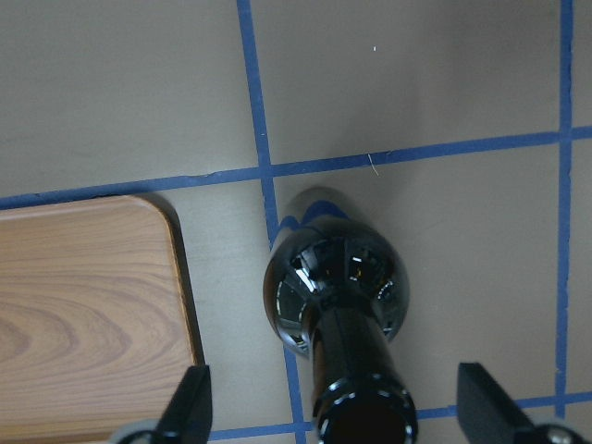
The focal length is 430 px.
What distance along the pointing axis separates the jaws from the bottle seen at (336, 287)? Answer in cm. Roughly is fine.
3 centimetres more.

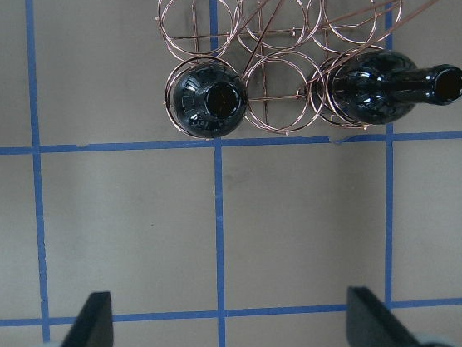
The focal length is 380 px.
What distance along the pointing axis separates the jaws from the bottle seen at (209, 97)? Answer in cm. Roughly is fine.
11 centimetres more.

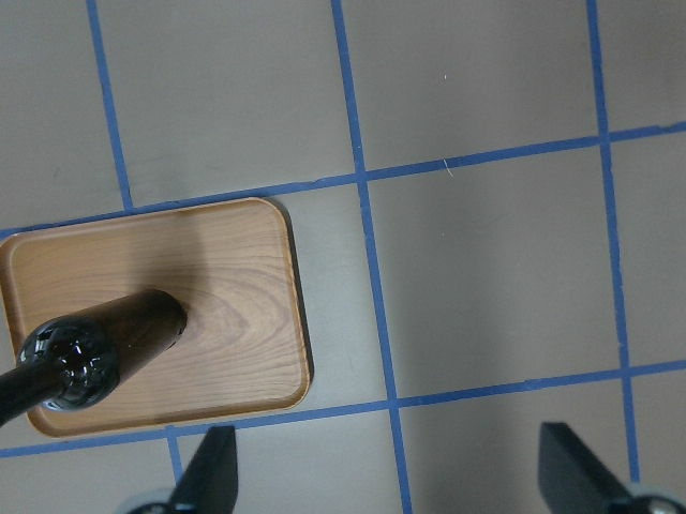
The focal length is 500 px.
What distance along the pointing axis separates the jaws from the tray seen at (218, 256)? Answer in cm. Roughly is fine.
36 centimetres more.

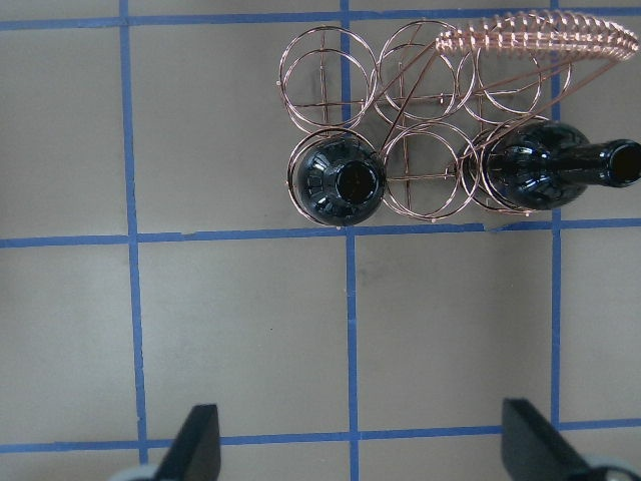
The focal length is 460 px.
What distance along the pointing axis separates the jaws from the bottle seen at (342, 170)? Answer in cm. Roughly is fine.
12 centimetres more.

